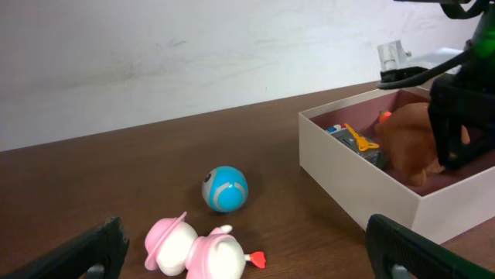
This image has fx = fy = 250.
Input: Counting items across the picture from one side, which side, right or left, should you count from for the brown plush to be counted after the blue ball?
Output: Left.
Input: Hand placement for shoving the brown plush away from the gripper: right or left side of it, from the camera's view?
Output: Left.
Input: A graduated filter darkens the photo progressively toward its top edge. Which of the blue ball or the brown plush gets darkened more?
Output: The brown plush.
